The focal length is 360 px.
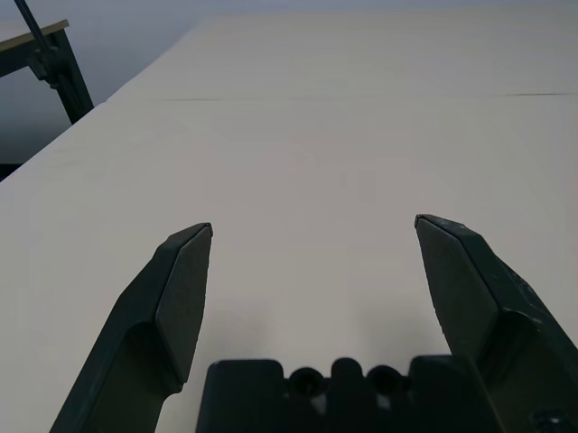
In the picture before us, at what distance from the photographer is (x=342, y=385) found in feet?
0.201

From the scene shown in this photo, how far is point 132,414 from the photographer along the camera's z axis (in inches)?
2.88

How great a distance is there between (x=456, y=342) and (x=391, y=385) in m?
0.038

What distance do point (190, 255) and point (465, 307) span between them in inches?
2.97

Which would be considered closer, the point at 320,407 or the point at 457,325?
the point at 320,407

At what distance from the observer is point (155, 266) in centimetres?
9.3

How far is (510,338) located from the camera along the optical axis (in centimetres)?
7.5

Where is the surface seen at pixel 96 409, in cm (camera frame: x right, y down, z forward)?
(-3.4, 3.3, 6.2)

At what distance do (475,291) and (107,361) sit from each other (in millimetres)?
81

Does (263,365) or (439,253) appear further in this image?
(439,253)

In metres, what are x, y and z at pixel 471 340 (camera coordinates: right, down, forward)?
(0.043, 0.029, 0.084)

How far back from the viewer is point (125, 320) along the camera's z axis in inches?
3.01

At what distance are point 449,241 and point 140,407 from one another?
8.7 centimetres

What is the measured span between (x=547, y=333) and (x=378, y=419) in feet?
0.124

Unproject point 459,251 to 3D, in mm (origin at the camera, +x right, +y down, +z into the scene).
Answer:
(44, 9, 93)

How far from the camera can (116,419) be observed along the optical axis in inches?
2.66

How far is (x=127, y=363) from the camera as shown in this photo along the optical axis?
7.3 centimetres

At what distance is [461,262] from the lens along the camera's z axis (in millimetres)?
91

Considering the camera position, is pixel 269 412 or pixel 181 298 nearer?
pixel 269 412

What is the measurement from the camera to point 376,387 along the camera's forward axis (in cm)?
6.4
